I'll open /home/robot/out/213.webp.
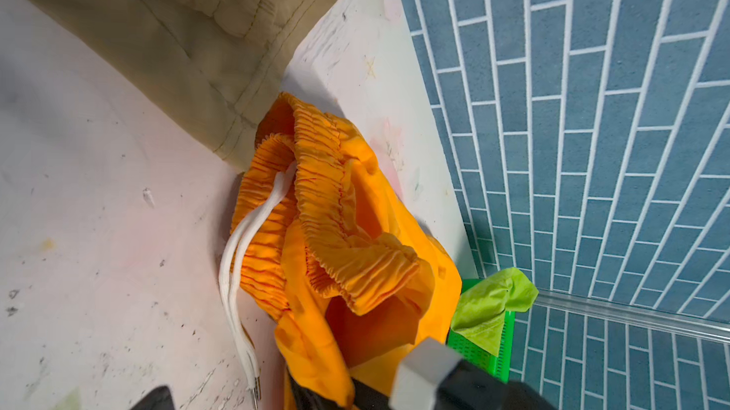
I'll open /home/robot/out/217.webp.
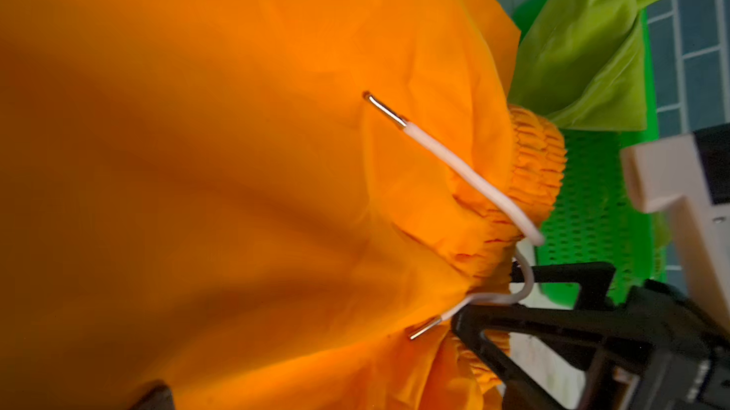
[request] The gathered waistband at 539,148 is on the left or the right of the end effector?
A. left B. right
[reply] B. right
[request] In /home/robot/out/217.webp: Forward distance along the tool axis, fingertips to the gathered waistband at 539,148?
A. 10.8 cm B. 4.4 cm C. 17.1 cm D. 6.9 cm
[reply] A. 10.8 cm
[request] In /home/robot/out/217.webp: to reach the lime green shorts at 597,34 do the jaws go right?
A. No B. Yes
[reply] B. Yes
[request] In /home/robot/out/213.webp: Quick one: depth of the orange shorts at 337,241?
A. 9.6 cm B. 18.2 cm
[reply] B. 18.2 cm
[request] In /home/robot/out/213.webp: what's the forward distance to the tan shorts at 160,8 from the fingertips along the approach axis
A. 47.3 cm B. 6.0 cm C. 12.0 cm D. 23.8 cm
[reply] C. 12.0 cm
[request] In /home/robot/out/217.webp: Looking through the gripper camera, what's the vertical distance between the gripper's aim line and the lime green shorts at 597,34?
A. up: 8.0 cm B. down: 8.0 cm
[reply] A. up: 8.0 cm
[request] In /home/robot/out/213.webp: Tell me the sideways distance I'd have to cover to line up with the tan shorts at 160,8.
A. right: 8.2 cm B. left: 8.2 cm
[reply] B. left: 8.2 cm
